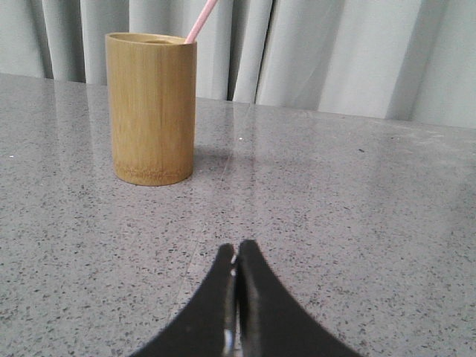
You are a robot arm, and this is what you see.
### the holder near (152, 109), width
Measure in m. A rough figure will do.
approximately 0.07 metres

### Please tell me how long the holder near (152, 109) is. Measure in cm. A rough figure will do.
approximately 15 centimetres

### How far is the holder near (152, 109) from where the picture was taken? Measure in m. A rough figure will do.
approximately 0.31 metres

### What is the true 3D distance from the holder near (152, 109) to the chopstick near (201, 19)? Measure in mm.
approximately 87 millimetres

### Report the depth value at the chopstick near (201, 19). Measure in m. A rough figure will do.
approximately 0.31 metres

